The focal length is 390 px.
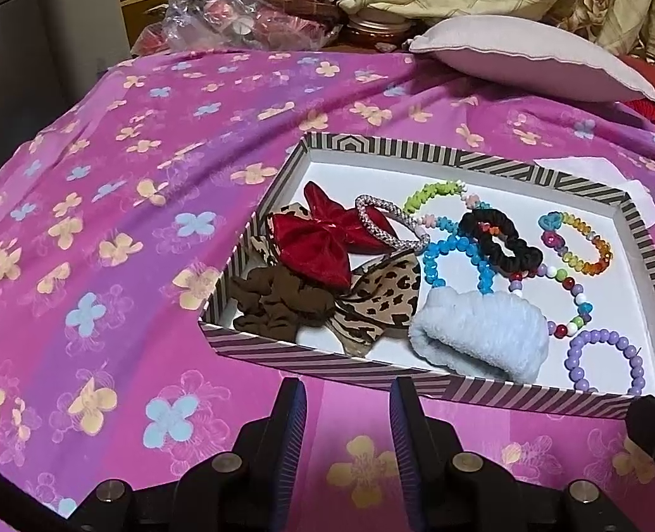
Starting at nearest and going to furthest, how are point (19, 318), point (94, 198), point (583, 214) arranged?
point (19, 318), point (583, 214), point (94, 198)

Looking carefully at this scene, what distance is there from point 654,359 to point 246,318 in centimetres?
30.2

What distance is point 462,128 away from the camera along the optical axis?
42.7 centimetres

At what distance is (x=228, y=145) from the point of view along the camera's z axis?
0.385 m

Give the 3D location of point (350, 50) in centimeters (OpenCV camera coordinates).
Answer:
(4.6, -48.2, 77.5)

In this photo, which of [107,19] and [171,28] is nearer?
[171,28]

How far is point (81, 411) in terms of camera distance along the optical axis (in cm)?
20.9

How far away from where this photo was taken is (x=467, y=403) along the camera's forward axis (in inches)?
8.33

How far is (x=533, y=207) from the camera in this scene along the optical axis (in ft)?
1.083

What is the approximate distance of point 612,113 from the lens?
487 mm

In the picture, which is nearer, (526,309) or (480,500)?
(480,500)

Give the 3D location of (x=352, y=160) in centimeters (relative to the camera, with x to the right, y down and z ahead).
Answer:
(2.3, -10.3, 37.0)

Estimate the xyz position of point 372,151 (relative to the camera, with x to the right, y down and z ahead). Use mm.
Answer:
(42, -109, 357)

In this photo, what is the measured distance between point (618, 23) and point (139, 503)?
1184 millimetres

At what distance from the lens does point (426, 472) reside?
73mm

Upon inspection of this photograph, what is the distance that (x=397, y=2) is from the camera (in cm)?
69.7

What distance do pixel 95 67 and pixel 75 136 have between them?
3.783 ft

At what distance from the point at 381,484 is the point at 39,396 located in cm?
24.8

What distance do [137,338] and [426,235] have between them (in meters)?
0.231

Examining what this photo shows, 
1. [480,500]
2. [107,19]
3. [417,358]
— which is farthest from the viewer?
[107,19]

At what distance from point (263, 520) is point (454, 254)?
0.261m

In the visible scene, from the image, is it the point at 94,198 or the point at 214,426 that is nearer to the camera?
the point at 214,426

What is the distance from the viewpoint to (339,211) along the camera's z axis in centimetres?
30.1
